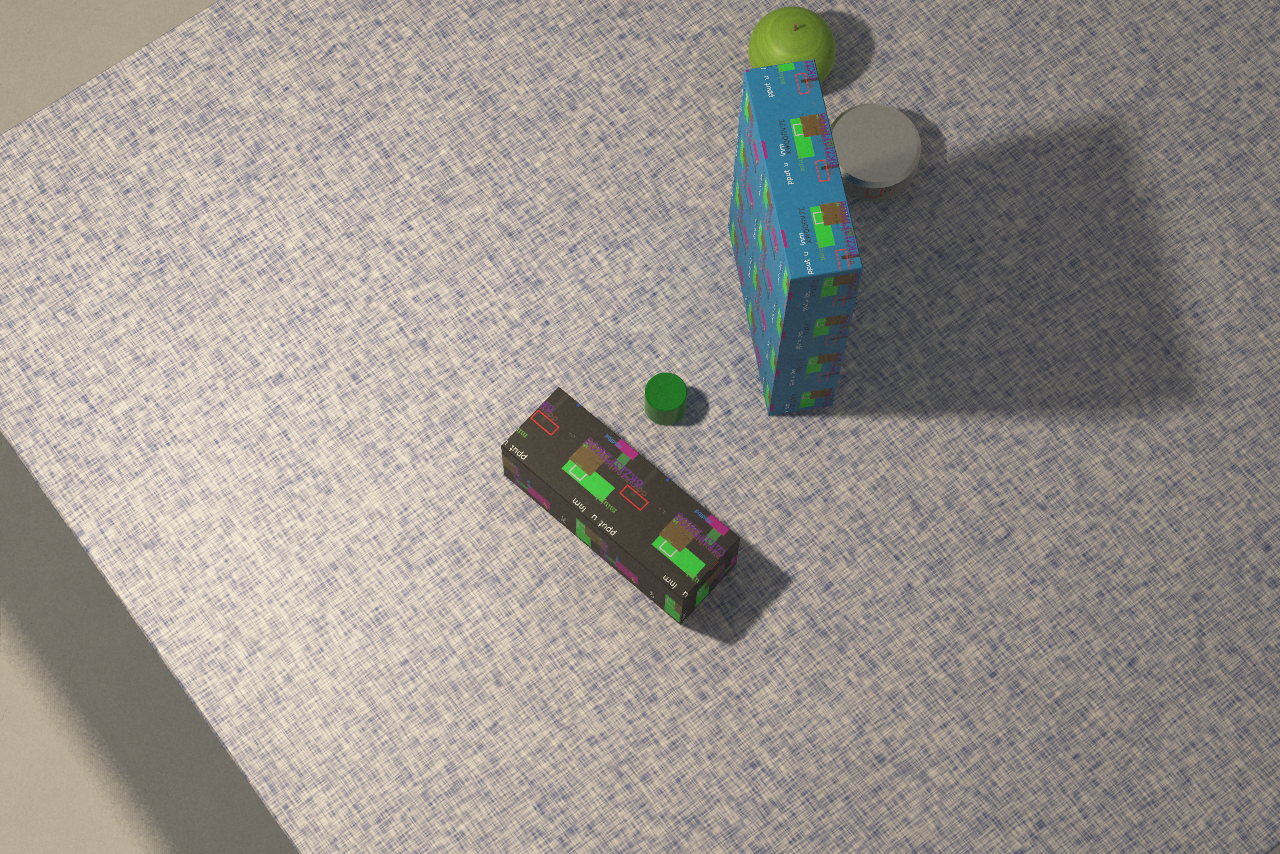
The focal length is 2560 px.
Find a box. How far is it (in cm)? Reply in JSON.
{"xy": [620, 505], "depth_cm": 211.1}
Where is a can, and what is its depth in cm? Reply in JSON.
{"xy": [876, 151], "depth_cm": 227.4}
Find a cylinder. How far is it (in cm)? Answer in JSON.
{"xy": [665, 398], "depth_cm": 218.6}
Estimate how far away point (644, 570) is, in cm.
209.9
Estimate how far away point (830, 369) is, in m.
2.14
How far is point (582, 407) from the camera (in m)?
2.14
